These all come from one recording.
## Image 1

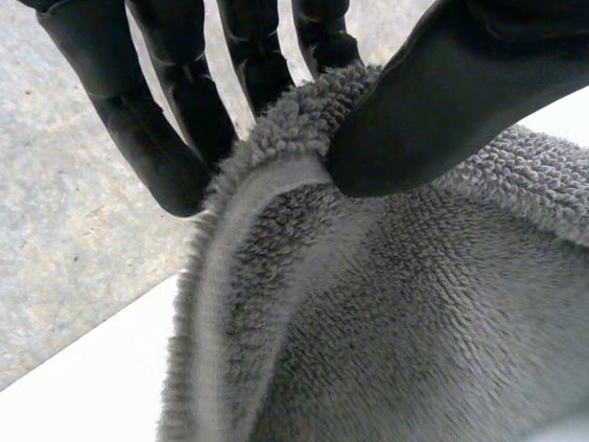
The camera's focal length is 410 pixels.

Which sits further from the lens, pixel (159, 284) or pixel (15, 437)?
pixel (159, 284)

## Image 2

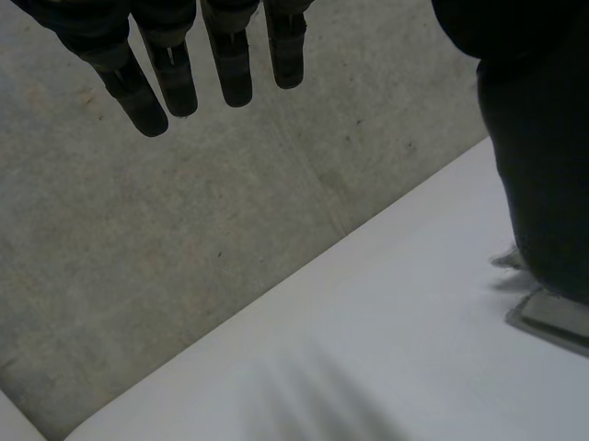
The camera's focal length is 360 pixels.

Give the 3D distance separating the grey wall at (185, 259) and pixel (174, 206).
3.4 inches

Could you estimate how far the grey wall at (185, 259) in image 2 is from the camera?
23.1 inches

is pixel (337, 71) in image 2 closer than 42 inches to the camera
yes

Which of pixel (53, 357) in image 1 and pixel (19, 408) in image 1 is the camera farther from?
pixel (53, 357) in image 1

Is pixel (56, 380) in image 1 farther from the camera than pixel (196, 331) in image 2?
no

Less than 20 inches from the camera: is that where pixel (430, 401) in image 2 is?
yes

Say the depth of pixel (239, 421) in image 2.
14.2 inches

